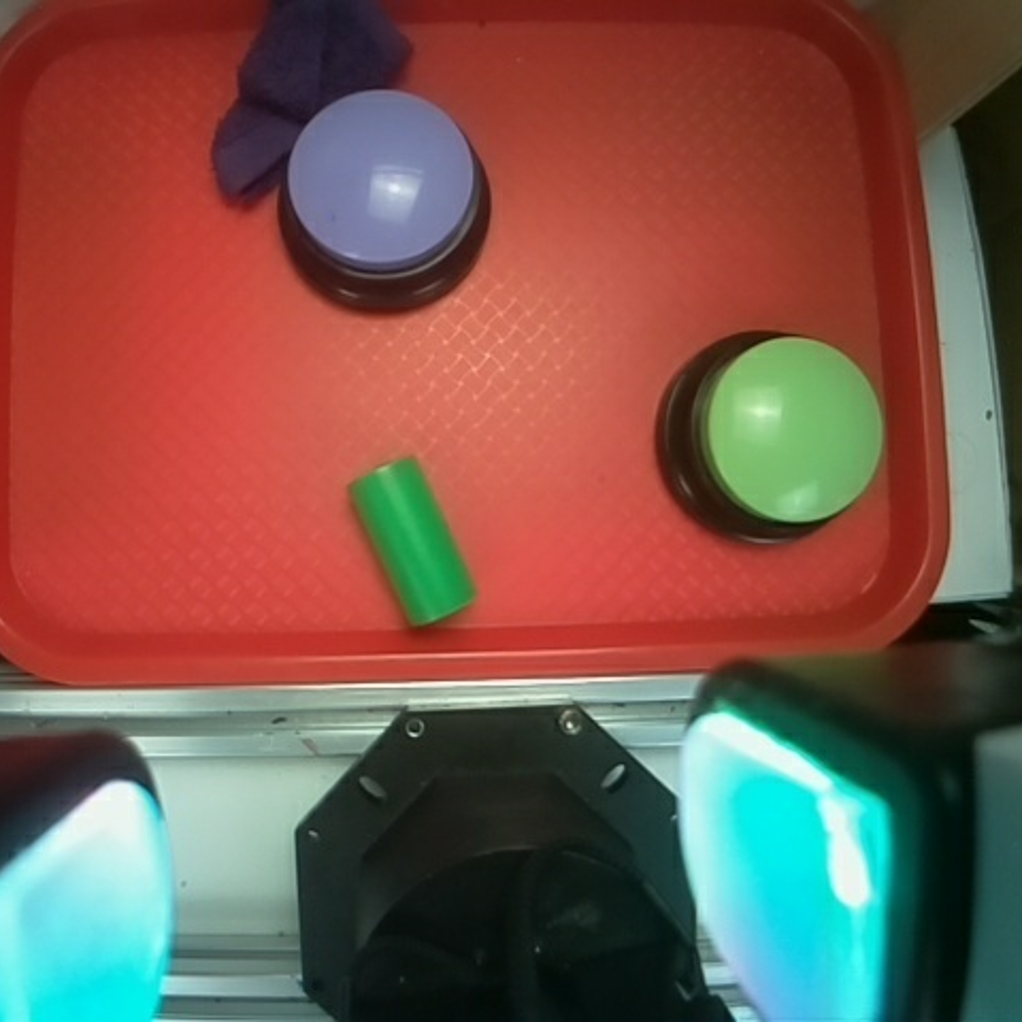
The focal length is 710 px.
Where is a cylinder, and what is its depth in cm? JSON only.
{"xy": [409, 541], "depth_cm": 26.9}
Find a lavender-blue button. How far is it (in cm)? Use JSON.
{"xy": [384, 192], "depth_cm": 25.6}
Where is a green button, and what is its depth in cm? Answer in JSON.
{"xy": [788, 433], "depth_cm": 26.5}
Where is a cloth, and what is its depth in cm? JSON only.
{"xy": [288, 84], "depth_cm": 27.6}
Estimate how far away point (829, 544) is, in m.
0.296
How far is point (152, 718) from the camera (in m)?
0.285
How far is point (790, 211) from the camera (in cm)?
30.4
